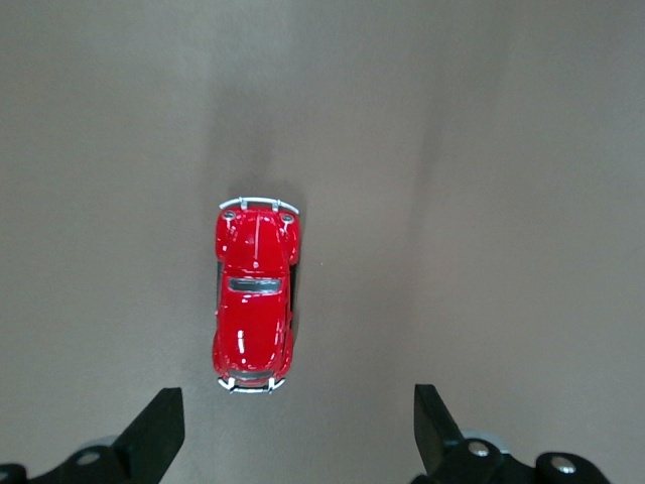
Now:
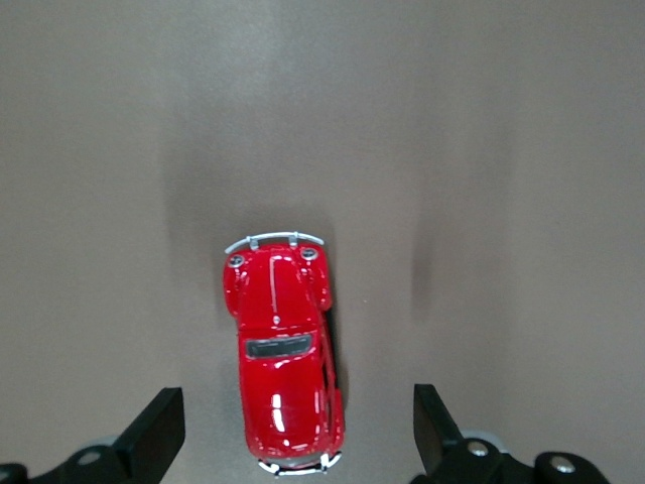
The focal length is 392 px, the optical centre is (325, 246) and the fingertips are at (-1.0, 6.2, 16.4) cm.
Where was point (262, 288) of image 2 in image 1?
[248, 240]
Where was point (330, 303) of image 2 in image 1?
[296, 259]
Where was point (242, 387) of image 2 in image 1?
[219, 313]
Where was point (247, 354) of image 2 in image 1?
[229, 287]
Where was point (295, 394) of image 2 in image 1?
[260, 323]
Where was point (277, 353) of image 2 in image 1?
[252, 290]
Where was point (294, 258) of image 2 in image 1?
[275, 221]
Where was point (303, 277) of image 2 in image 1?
[281, 237]
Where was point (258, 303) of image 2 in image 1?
[243, 250]
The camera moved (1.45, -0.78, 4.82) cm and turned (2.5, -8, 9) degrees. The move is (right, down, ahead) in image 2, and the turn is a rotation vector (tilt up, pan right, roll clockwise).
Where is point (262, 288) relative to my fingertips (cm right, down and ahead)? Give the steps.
Same point in image 1: (248, 240)
Lens distortion: small
Without the rotation = (248, 240) rotated by (-2.5, 8, -9) degrees = (305, 265)
Disparity in x = 305 - 262 = 43 px
Pixels from centre = 305 - 325 = -20 px
Depth = (focal length · move right - pixels from centre · move ahead) / disparity = (392 · 1.45 - (-20) · 4.82) / 43 = (568.4 - (-96.4)) / 43 = 664.8 / 43 = 15.5 cm
Right of the camera = (x - centre x) · depth / focal length = (262 - 325) · 15.5 / 392 = -2.5 cm
Down from the camera = (y - centre y) · depth / focal length = (288 - 246) · 15.5 / 392 = 1.7 cm
From the fingertips = (right, down, depth) - fingertips = (-2.5, 1.7, 15.5) - (-1.0, 6.2, 16.4) = (-1.5, -4.5, -0.9) cm
Is that point where the fingertips would close? no
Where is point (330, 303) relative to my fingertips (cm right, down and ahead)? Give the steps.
Same point in image 1: (296, 259)
Lens distortion: small
Without the rotation = (296, 259) rotated by (-2.5, 8, -9) degrees = (354, 276)
Disparity in y = 276 - 303 = -27 px
Pixels from centre = 276 - 246 = 30 px
Depth = (focal length · move down - pixels from centre · move ahead) / disparity = (392 · (-0.78) - 30 · 4.82) / (-27) = (-305.76 - 144.6) / (-27) = -450.36 / (-27) = 16.7 cm
Right of the camera = (x - centre x) · depth / focal length = (330 - 325) · 16.7 / 392 = 0.2 cm
Down from the camera = (y - centre y) · depth / focal length = (303 - 246) · 16.7 / 392 = 2.4 cm
From the fingertips = (right, down, depth) - fingertips = (0.2, 2.4, 16.7) - (-1.0, 6.2, 16.4) = (1.2, -3.8, 0.3) cm
Is that point where the fingertips would close? no
